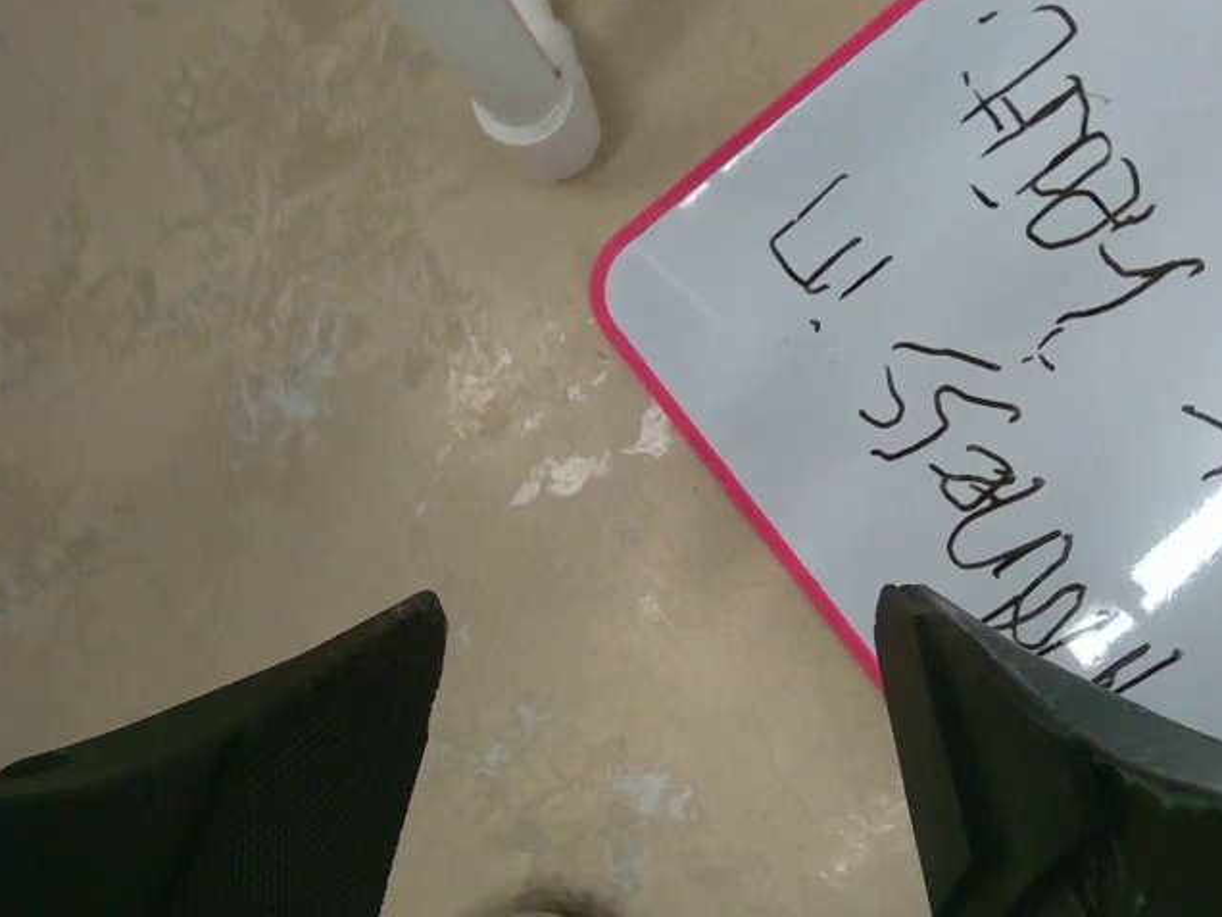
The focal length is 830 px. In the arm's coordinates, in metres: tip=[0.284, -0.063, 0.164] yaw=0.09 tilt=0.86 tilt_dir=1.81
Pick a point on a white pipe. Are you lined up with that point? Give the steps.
White pipe: at (498, 37)
Where the gripper would land if it went straight down: (760, 533)
Offset right in the picture: about -0.060 m
Offset up in the picture: about 0.136 m
Picture right, in the arm's axes = (cos(yaw), sin(yaw)) = (cos(0.09), sin(0.09)) = (0.996, 0.090)
Picture up, in the arm's axes = (-sin(yaw), cos(yaw)) = (-0.090, 0.996)
Move = offset right * picture right + offset up * picture up = -0.060 * (0.996, 0.090) + 0.136 * (-0.090, 0.996) = (-0.072, 0.130) m
New position = tip + move = (0.284, -0.063) + (-0.072, 0.130) = (0.212, 0.067) m
Distance to move = sqrt((-0.072)^2 + 0.130^2) = 0.149 m
Lined up (within 0.02 m)? 0.149 >= 0.02, so no
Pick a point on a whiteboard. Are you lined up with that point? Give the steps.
Whiteboard: at (1059, 312)
Where the gripper would land if it went straight down: (760, 533)
Offset right in the picture: about 0.103 m
Offset up in the picture: about 0.078 m
Picture right, in the arm's axes = (cos(yaw), sin(yaw)) = (cos(0.09), sin(0.09)) = (0.996, 0.090)
Picture up, in the arm's axes = (-sin(yaw), cos(yaw)) = (-0.090, 0.996)
Move = offset right * picture right + offset up * picture up = 0.103 * (0.996, 0.090) + 0.078 * (-0.090, 0.996) = (0.096, 0.087) m
New position = tip + move = (0.284, -0.063) + (0.096, 0.087) = (0.380, 0.024) m
Distance to move = sqrt(0.096^2 + 0.087^2) = 0.130 m
Lined up (within 0.02 m)? 0.130 >= 0.02, so no
